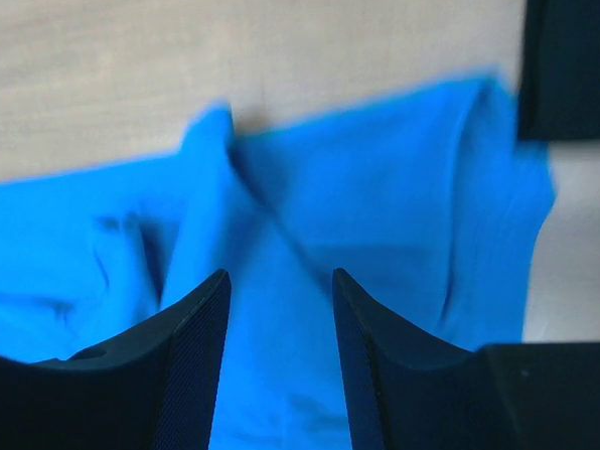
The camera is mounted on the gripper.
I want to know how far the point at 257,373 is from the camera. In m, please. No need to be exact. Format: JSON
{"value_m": 0.21}
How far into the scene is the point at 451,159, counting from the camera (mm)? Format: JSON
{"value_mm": 169}
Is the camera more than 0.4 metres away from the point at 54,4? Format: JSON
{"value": false}
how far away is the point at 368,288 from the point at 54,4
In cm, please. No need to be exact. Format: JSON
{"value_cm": 23}
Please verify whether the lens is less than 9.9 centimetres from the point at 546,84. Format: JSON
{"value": false}
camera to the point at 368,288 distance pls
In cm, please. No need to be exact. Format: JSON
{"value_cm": 19}
